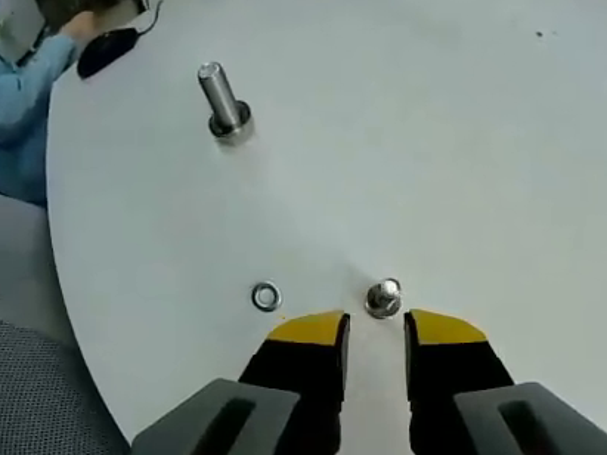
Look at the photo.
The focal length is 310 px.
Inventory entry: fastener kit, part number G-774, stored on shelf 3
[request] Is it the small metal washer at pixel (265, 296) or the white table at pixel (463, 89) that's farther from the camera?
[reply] The white table, by depth.
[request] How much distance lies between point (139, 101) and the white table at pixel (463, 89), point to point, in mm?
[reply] Close to 332 millimetres.
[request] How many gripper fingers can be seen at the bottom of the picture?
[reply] There are two gripper fingers.
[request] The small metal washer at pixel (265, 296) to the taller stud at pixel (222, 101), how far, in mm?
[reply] 136 millimetres or so.
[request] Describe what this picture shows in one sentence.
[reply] A gripper with yellow-tipped fingers is held over a white table with a few small metal parts on it, including a bolt standing on its head and a ring-shaped piece.
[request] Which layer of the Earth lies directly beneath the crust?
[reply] The mantle
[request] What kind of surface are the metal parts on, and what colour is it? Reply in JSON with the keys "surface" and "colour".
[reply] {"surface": "table", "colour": "white"}
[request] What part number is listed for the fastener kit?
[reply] G-774
